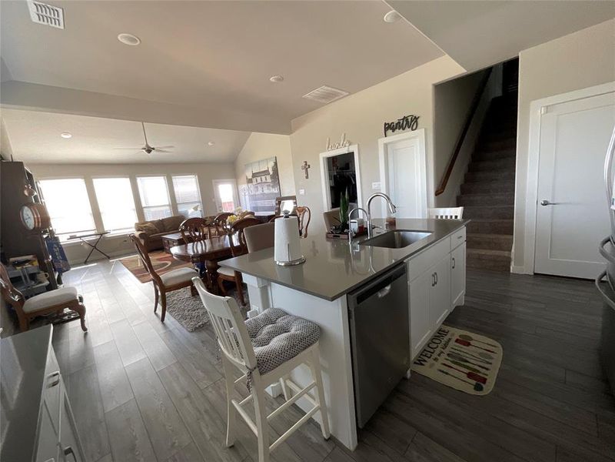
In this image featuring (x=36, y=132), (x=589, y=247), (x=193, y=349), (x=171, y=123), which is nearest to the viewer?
(x=193, y=349)

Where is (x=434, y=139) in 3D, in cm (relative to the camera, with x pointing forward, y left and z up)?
(372, -190, 136)

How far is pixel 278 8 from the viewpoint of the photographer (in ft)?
7.27

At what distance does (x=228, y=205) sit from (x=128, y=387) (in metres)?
8.17

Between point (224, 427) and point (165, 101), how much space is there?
439 cm

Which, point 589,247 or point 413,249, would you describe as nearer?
point 413,249

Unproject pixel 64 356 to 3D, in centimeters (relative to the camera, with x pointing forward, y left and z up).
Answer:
(232, 225, -116)

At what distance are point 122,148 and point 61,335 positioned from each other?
17.3 feet

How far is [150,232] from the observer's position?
23.3 feet

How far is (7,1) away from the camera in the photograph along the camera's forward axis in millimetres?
1958

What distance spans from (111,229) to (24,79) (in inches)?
201

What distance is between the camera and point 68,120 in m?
5.00

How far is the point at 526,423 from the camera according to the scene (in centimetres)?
130

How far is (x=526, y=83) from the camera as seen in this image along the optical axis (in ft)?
9.36

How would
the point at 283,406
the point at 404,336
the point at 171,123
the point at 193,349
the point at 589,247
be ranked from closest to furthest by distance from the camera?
the point at 283,406
the point at 404,336
the point at 193,349
the point at 589,247
the point at 171,123

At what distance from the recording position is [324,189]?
5426 mm

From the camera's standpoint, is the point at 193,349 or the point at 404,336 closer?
the point at 404,336

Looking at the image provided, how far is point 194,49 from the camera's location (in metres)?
2.68

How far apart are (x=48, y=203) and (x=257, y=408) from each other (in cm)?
834

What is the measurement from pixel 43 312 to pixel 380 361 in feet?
11.1

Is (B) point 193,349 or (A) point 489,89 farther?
(A) point 489,89

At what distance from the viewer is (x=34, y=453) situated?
530 millimetres

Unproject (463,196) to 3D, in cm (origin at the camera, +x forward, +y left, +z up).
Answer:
(432, -270, 59)
